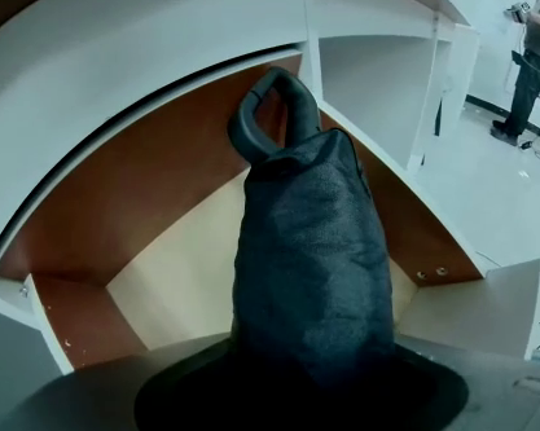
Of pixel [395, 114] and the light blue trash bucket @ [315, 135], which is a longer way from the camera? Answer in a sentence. I don't see the light blue trash bucket anywhere in the frame.
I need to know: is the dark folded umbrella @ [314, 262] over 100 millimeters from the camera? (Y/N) N.
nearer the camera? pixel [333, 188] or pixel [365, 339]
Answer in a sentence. In the comparison between pixel [333, 188] and pixel [365, 339], the closer to the camera is pixel [365, 339].
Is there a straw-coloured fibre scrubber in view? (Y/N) N.
